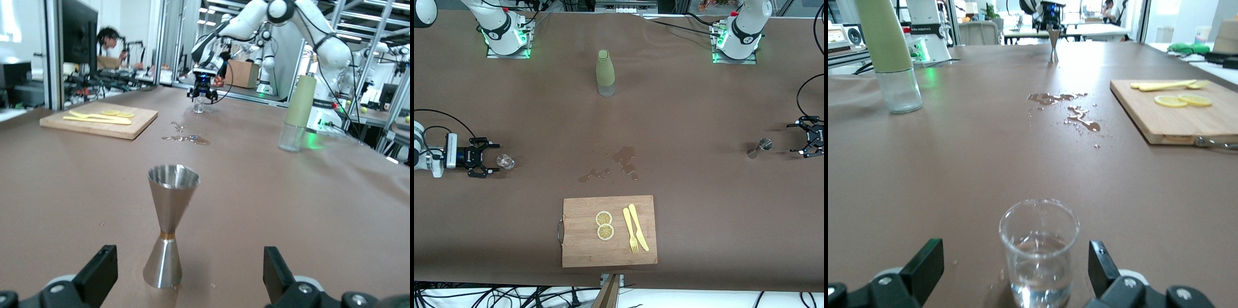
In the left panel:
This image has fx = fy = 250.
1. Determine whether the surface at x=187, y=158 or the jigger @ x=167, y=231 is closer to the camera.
The jigger @ x=167, y=231 is closest.
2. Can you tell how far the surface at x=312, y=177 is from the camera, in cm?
Roughly 60.3 cm.
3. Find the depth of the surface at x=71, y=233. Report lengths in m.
The depth is 0.292 m.
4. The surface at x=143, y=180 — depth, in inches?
I'd say 17.6 in.
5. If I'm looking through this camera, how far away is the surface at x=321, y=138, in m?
Depth: 1.078 m.
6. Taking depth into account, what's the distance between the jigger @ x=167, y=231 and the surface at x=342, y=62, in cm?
It comes to 111.5 cm.
